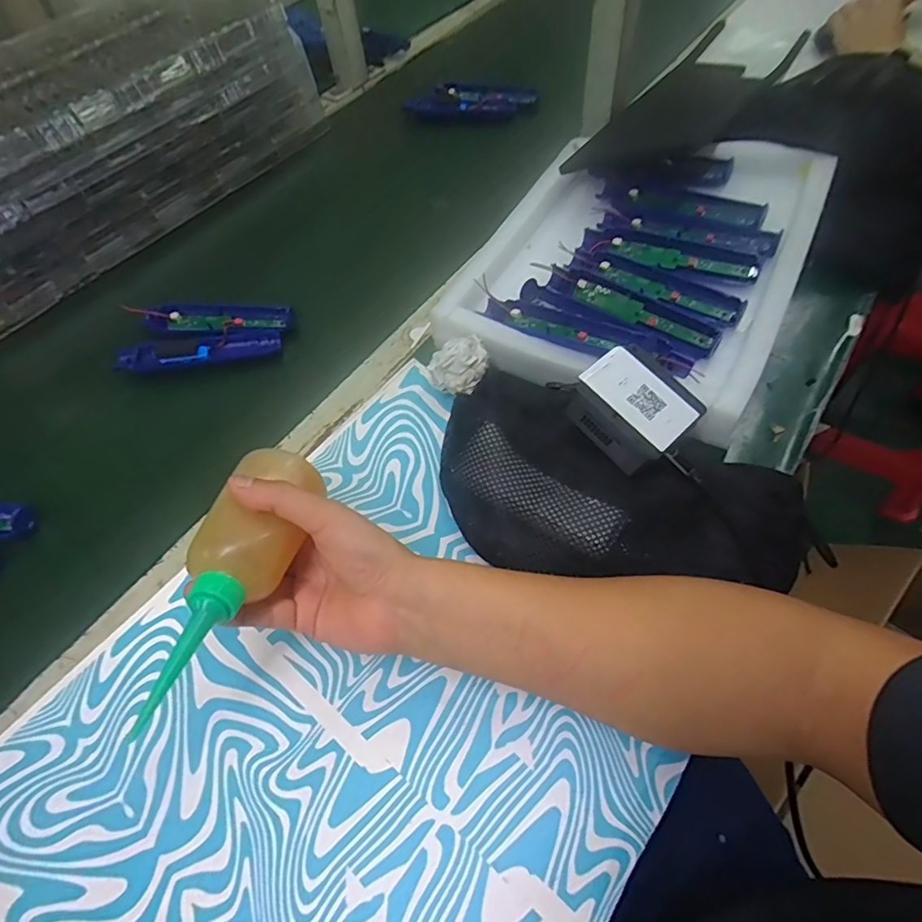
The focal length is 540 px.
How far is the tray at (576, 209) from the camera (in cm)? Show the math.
Endpoints: (446, 285), (753, 390)
Physical span ≈ 32.6 cm
Span in the image = √((753 − 446)² + (390 − 285)²) = 324 px
Depth = focal length × physical span ÷ span in the image = 540 × 32.6 ÷ 324 = 54.3 cm
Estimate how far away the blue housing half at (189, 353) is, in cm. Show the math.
Endpoints: (117, 362), (282, 345)
Physical span ≈ 17.7 cm
Span in the image = √((282 − 117)² + (362 − 345)²) = 166 px
Depth = focal length × physical span ÷ span in the image = 540 × 17.7 ÷ 166 = 57.6 cm
